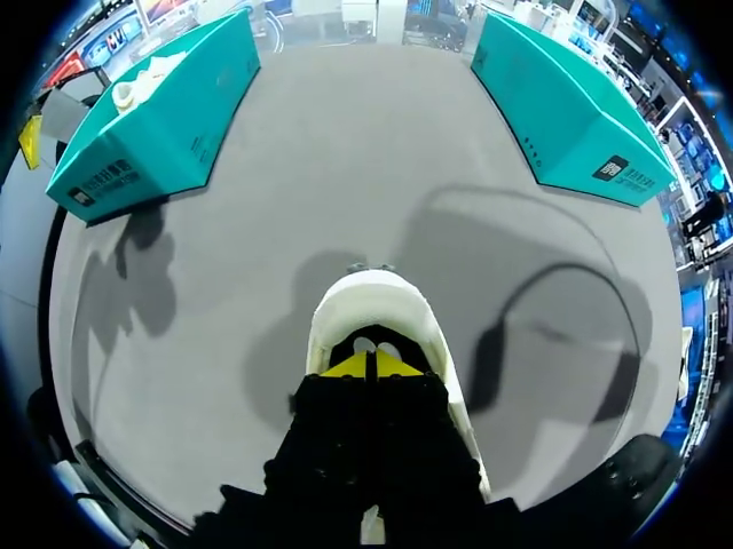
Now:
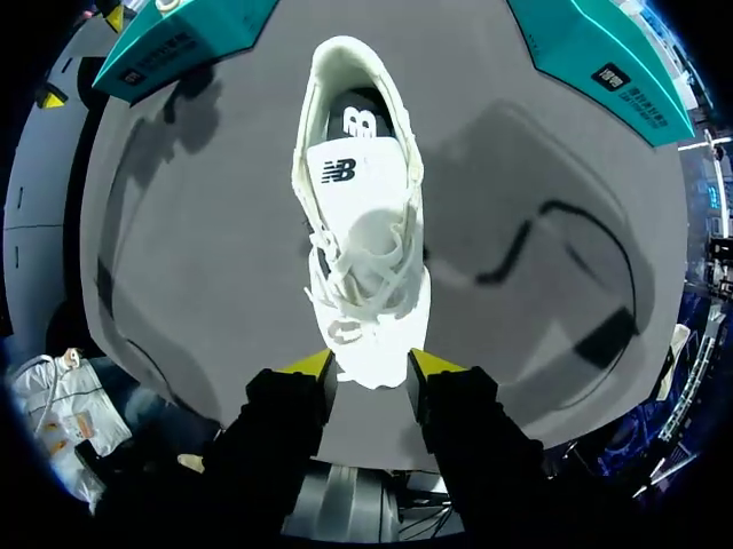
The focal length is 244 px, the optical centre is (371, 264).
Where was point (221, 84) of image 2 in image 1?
[172, 240]
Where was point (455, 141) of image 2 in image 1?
[475, 326]
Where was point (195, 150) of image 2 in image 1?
[156, 332]
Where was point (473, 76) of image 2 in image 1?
[483, 220]
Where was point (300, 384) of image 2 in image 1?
on the gripper
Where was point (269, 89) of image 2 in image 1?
[230, 263]
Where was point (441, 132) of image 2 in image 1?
[459, 319]
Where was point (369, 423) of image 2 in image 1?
out of view
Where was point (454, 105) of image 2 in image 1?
[469, 275]
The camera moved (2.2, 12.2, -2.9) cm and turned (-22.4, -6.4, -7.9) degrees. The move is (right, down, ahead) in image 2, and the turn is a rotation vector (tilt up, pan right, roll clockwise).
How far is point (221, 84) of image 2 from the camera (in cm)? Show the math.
In image 1: (172, 240)
Lens distortion: too large to triangulate
Depth by eye ≈ 22.8 cm
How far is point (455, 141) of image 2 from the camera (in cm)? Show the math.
In image 1: (475, 326)
Lens distortion: too large to triangulate
Depth by eye ≈ 22.3 cm
